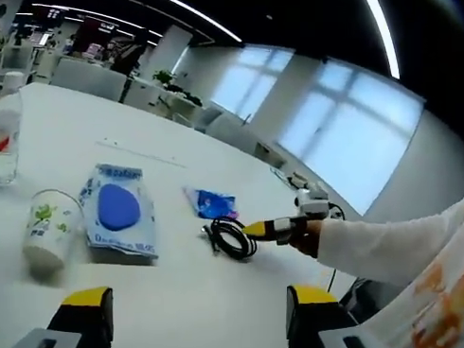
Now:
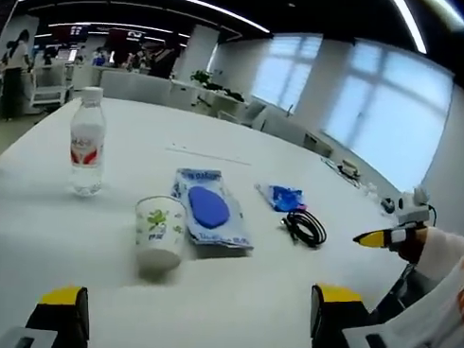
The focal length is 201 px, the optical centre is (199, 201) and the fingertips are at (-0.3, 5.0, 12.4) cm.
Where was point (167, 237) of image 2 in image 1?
[48, 234]
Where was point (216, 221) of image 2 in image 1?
[122, 223]
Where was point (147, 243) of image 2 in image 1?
[28, 239]
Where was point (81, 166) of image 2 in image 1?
out of view
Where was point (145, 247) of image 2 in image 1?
[27, 243]
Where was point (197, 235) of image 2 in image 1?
[91, 237]
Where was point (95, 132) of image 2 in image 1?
[10, 119]
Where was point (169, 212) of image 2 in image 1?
[58, 208]
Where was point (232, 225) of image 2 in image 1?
[140, 229]
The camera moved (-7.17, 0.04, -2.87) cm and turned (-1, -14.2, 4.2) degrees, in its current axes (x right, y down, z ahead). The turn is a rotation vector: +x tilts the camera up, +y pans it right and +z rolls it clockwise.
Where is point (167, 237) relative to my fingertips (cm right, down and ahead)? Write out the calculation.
Same point in image 1: (48, 234)
Lens distortion: too large to triangulate
Depth by eye ≈ 22.2 cm
Right of the camera ≈ -3.7 cm
Down from the camera ≈ 4.0 cm
From the fingertips = (right, down, depth) - fingertips = (-3.7, 4.0, 22.2) - (-0.3, 5.0, 12.4) = (-3.4, -1.0, 9.8) cm
If I closed now, would that point be between the fingertips? no
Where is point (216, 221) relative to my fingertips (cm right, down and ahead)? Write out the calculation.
Same point in image 1: (122, 223)
Lens distortion: too large to triangulate
Depth by eye ≈ 34.1 cm
Right of the camera = (x - centre x) * depth / focal length = (216 - 199) * 34.1 / 201 = 2.9 cm
Down from the camera = (y - centre y) * depth / focal length = (221 - 201) * 34.1 / 201 = 3.4 cm
From the fingertips = (right, down, depth) - fingertips = (2.9, 3.4, 34.1) - (-0.3, 5.0, 12.4) = (3.2, -1.6, 21.7) cm
If I closed now, would that point be between the fingertips? no
